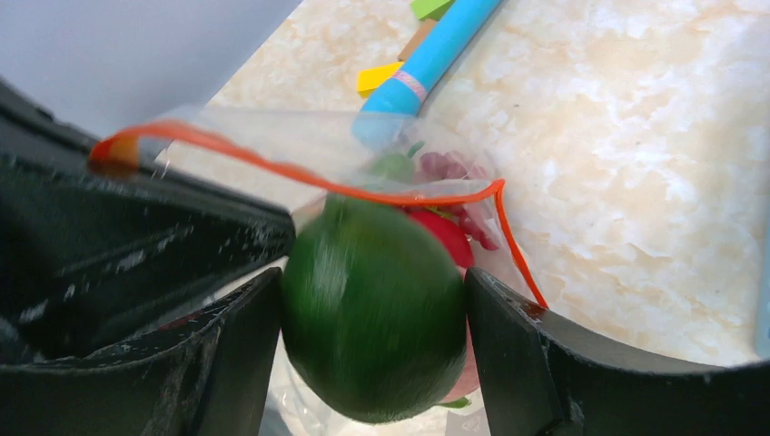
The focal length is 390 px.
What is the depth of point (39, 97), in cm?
43.1
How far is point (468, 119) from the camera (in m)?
0.35
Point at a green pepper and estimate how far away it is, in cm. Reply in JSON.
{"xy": [372, 309], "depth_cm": 11.7}
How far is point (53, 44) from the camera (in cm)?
40.9
